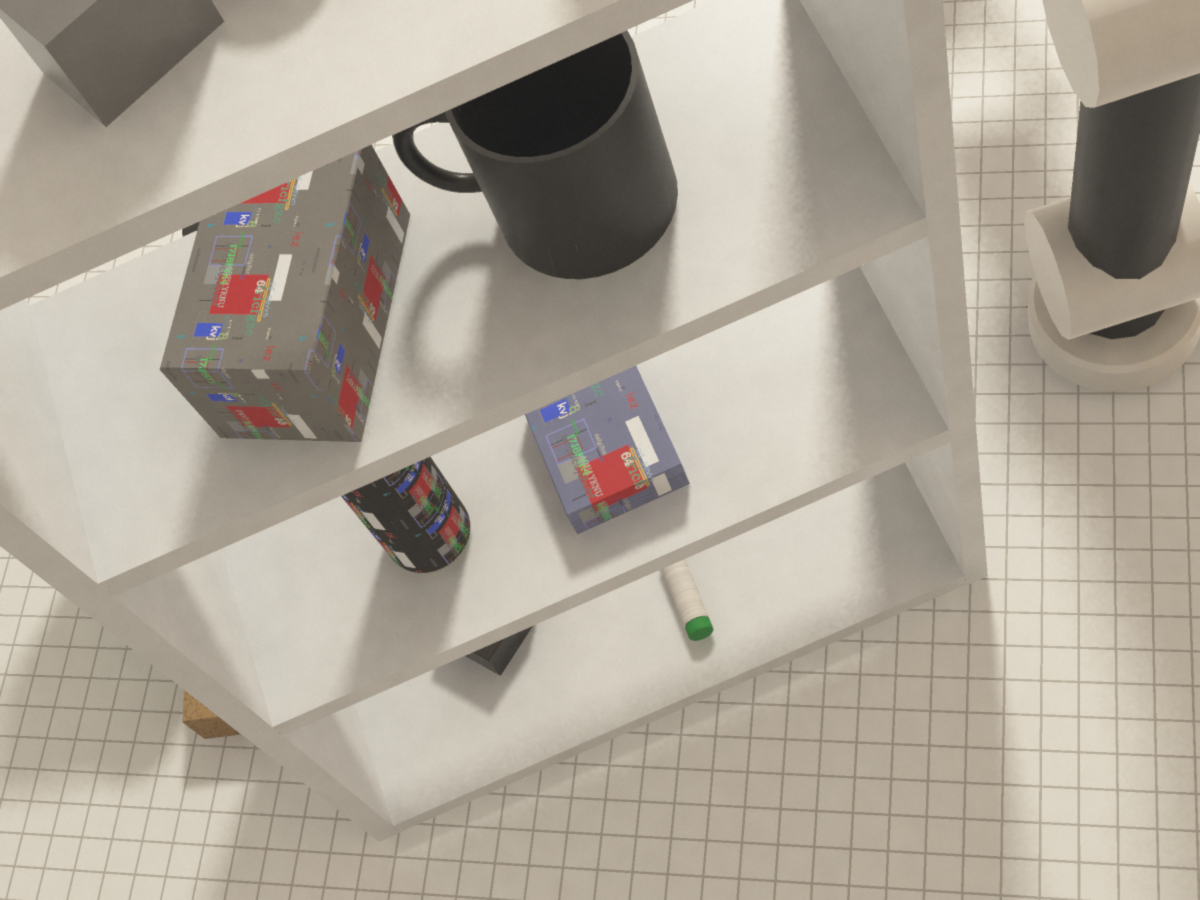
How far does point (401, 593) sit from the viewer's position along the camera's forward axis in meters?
1.069

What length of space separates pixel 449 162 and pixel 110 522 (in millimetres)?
247

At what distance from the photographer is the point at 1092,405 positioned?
50.54 inches

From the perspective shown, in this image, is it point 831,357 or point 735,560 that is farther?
point 735,560

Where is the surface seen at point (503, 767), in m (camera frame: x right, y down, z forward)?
(-0.066, 0.218, 1.242)

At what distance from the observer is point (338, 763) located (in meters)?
1.165

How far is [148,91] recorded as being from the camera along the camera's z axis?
2.254 feet

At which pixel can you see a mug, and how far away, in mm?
(574, 188), 807 mm

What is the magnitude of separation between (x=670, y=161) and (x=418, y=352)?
152 mm

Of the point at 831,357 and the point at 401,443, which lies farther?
the point at 831,357

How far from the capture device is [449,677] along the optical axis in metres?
1.281

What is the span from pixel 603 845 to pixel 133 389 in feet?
1.620

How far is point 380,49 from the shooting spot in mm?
671

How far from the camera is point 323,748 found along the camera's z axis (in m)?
1.144

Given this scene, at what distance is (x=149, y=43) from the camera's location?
26.55 inches

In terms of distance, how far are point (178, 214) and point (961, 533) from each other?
25.55 inches

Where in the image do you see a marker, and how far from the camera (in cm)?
(688,601), 124.7 cm

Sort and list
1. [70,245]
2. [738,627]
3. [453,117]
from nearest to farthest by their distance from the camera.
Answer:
1. [70,245]
2. [453,117]
3. [738,627]

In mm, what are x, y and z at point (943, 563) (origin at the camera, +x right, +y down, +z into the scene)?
(235, 78, 1238)
